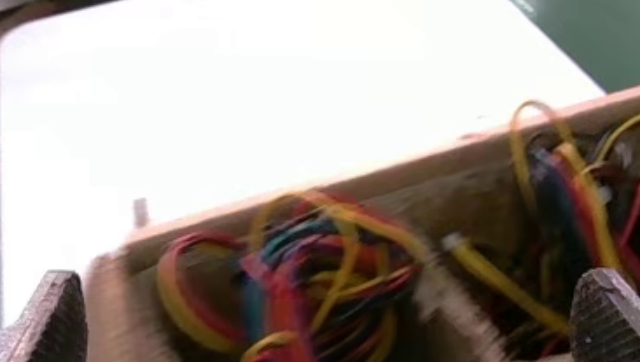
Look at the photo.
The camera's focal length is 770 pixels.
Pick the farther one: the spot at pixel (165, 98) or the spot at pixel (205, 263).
the spot at pixel (165, 98)
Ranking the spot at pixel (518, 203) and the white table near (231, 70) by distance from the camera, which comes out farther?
the white table near (231, 70)
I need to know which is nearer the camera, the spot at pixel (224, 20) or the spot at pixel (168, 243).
the spot at pixel (168, 243)
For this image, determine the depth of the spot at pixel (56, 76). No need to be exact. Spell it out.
eight hundred sixty-one millimetres
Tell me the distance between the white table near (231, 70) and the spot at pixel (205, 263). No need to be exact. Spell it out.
five hundred ninety-six millimetres
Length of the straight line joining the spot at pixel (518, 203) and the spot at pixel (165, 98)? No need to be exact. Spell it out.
five hundred sixty-five millimetres
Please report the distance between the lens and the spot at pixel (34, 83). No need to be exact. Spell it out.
eight hundred fifty-five millimetres
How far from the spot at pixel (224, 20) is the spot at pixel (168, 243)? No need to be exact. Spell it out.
six hundred ninety-one millimetres
